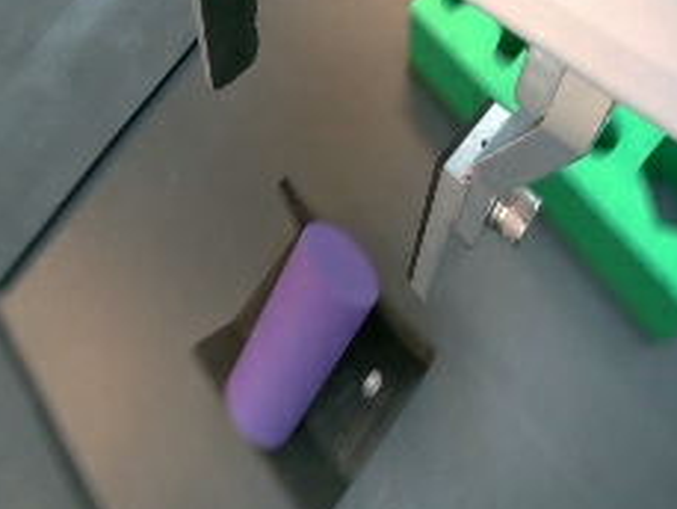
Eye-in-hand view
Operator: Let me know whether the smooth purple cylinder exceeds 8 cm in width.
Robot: No.
